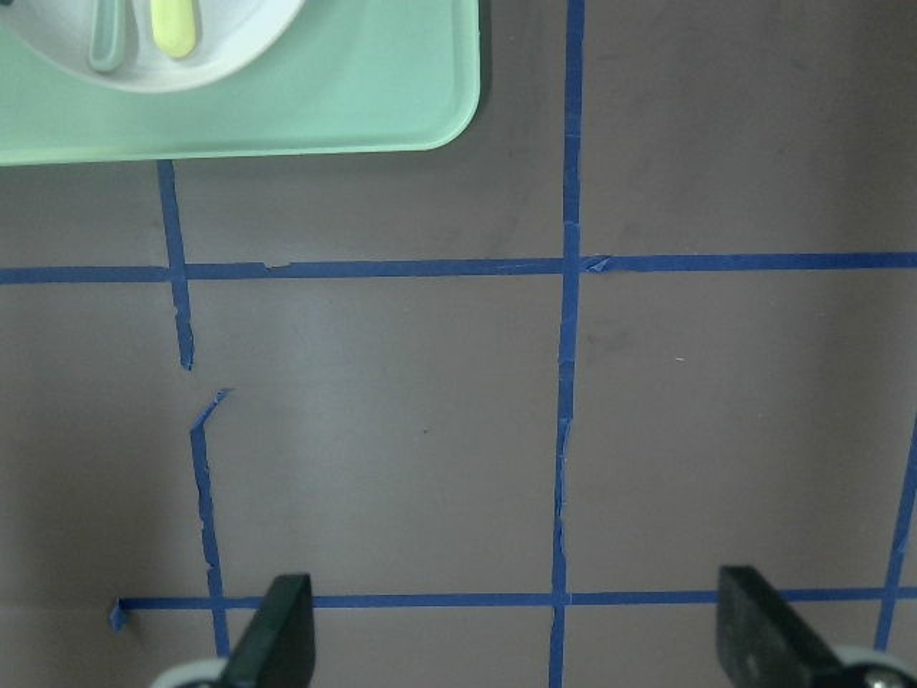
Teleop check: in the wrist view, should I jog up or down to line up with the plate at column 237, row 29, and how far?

Moving 21.3 cm up aligns it.

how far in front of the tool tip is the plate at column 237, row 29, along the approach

23.4 cm more.

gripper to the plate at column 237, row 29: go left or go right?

Left, as far as I can tell.

